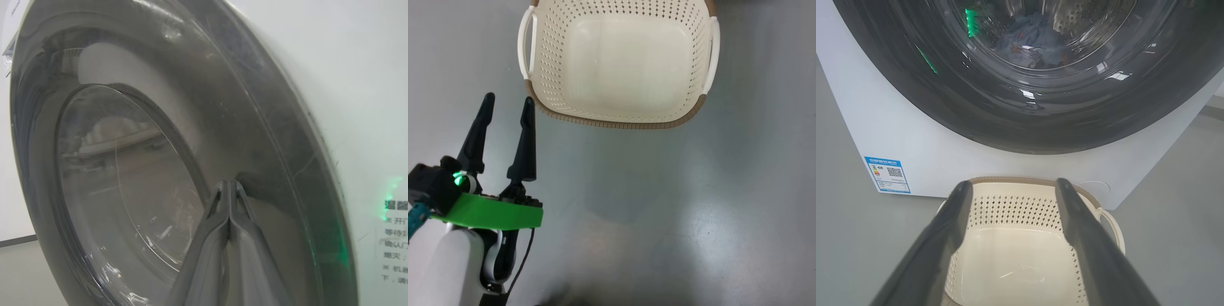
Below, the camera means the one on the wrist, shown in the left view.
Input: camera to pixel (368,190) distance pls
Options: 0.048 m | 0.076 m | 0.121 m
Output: 0.076 m
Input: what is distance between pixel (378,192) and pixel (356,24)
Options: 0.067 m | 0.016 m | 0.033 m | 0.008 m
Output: 0.067 m
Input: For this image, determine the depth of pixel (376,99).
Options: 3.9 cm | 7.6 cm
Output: 7.6 cm
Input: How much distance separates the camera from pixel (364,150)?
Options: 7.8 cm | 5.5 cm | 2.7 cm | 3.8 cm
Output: 7.8 cm
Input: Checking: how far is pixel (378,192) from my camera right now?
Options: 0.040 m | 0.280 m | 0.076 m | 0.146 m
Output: 0.076 m
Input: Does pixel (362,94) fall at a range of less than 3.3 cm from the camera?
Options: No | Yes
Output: No
